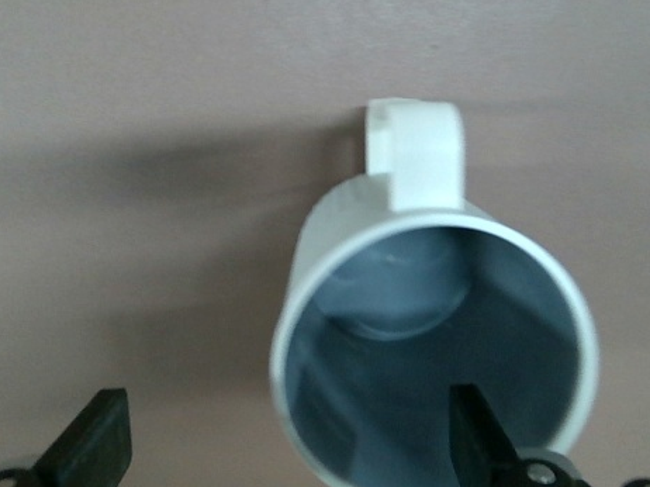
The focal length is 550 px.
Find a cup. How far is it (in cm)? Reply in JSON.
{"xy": [436, 349], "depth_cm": 21.0}
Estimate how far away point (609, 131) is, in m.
0.218
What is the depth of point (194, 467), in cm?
24.8
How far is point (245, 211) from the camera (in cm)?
22.4
